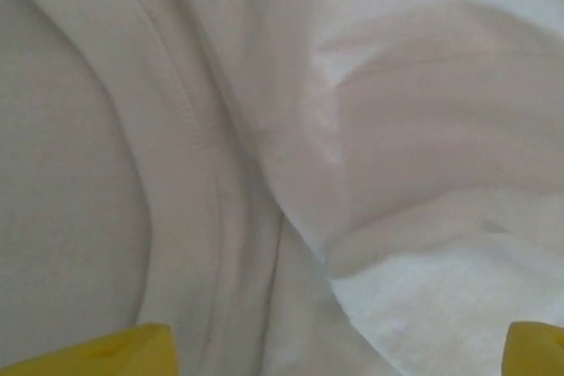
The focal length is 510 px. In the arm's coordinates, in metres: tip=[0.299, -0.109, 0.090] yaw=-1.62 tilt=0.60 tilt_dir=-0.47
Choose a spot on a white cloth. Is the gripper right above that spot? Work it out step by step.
White cloth: at (480, 99)
Spot straight below the gripper: (280, 289)
Error right in the picture ≈ 0.073 m
Error up in the picture ≈ 0.064 m
Picture right, in the arm's axes = (cos(yaw), sin(yaw)) = (cos(-1.62), sin(-1.62)) = (-0.049, -0.999)
Picture up, in the arm's axes = (-sin(yaw), cos(yaw)) = (0.999, -0.049)
Move = error right × picture right + error up × picture up = 0.073 × (-0.049, -0.999) + 0.064 × (0.999, -0.049) = (0.060, -0.076) m
New position = tip + move = (0.299, -0.109) + (0.060, -0.076) = (0.359, -0.185) m
Length of the move = √(0.060² + (-0.076)²) = 0.097 m
Lined up (within 0.02 m)? 0.097 ≥ 0.02, so no
